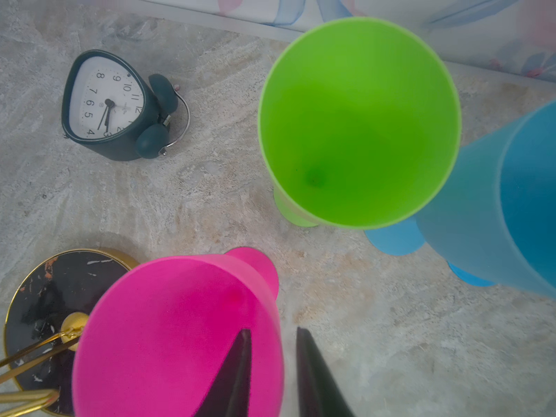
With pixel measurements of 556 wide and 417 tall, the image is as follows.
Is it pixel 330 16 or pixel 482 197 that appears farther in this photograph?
pixel 330 16

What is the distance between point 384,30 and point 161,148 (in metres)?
0.211

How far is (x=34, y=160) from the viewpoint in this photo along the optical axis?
10.45 inches

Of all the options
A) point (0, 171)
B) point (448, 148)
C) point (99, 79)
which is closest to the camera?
point (448, 148)

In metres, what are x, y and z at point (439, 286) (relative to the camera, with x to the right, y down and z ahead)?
(0.172, 0.078, 0.253)

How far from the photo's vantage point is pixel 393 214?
0.318 ft

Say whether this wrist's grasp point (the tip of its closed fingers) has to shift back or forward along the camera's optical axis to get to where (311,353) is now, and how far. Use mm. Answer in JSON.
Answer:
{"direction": "back", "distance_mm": 19}

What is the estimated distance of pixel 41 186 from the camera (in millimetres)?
263

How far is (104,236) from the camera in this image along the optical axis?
25.7 cm

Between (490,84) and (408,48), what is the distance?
0.848ft

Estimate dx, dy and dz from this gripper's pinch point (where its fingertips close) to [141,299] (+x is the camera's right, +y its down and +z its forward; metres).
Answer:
(-0.061, -0.010, 0.014)

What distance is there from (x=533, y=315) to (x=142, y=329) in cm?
36.3

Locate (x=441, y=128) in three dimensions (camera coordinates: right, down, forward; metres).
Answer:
(0.070, -0.032, 0.101)

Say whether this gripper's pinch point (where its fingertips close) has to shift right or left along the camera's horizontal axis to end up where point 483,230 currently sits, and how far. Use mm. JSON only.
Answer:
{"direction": "right", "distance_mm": 91}

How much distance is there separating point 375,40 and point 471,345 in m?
0.296

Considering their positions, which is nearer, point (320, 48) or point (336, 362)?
point (320, 48)

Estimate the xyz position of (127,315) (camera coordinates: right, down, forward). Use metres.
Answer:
(-0.068, 0.045, 0.104)

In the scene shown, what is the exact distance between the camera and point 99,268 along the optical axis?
0.768 ft

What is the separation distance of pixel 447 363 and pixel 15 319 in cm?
44.7

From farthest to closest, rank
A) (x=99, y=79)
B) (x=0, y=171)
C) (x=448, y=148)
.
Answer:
1. (x=0, y=171)
2. (x=99, y=79)
3. (x=448, y=148)

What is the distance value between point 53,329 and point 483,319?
44.3cm

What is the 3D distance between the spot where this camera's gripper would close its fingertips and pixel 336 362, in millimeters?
194

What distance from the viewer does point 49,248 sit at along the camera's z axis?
257mm

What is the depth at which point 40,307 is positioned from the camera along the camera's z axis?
0.759 feet

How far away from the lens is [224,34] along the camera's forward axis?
27.7 cm

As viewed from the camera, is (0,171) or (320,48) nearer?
(320,48)

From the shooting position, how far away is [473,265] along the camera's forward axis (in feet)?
0.403
